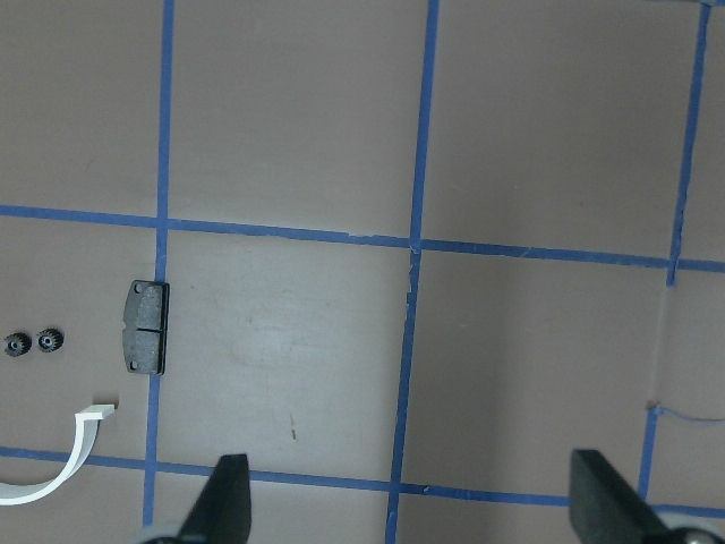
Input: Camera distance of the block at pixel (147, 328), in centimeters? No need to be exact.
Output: 50 cm.
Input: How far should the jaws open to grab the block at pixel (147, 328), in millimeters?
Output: 42 mm.
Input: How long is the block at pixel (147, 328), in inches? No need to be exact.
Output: 3 in.
